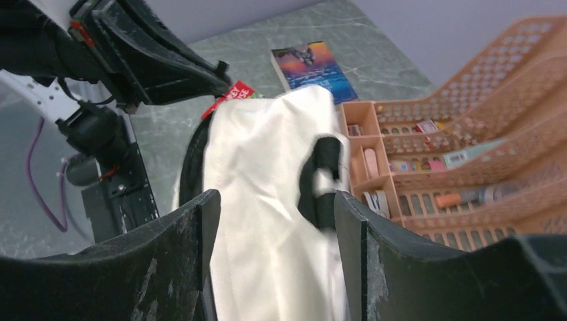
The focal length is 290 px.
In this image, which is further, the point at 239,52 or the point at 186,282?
the point at 239,52

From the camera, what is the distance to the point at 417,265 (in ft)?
0.202

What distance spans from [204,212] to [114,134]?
0.513 m

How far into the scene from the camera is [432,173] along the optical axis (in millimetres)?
522

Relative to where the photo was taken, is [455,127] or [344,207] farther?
[455,127]

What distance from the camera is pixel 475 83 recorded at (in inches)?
21.86

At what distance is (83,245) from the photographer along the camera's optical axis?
0.530 m

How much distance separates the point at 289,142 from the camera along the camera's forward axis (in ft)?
0.795

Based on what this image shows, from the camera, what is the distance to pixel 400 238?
81 mm

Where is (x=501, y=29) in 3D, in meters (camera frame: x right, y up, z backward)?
(0.401, 0.246, -0.542)

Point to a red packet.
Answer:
(231,93)

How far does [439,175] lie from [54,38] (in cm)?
57.4

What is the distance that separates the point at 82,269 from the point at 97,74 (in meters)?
0.255

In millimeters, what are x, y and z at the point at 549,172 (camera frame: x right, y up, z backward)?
(434, -23, -477)

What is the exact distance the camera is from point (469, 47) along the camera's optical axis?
61.1cm

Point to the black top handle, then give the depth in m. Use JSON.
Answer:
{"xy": [307, 190], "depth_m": 0.208}

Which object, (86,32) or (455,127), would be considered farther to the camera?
(455,127)

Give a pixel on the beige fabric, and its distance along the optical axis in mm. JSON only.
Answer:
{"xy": [268, 234], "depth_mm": 218}

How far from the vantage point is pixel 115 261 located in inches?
2.42

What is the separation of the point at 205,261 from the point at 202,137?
0.150 meters
